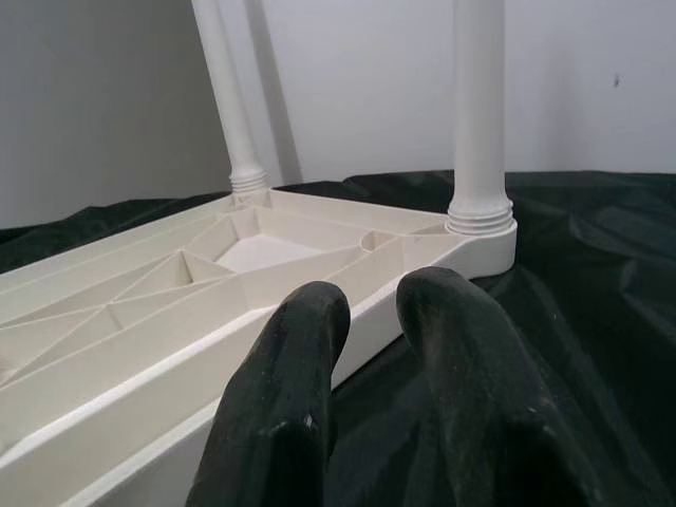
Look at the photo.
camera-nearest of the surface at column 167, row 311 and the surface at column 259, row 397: The surface at column 259, row 397
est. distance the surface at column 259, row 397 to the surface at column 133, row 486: 0.127 m
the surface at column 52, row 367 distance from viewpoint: 0.240 m
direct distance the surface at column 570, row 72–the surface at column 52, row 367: 0.484 m
